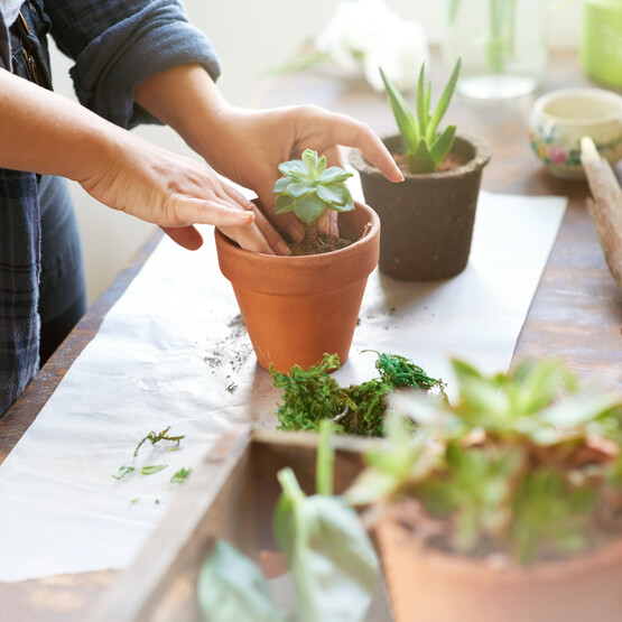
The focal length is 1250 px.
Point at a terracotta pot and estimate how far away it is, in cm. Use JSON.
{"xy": [303, 295], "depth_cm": 86.3}
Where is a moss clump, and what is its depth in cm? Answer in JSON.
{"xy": [344, 401], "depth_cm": 82.1}
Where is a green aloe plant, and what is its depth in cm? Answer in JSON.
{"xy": [424, 122], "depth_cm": 100.7}
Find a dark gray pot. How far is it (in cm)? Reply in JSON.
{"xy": [425, 213], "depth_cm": 100.3}
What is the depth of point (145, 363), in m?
0.944
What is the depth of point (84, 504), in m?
0.798
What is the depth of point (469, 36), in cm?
132.0
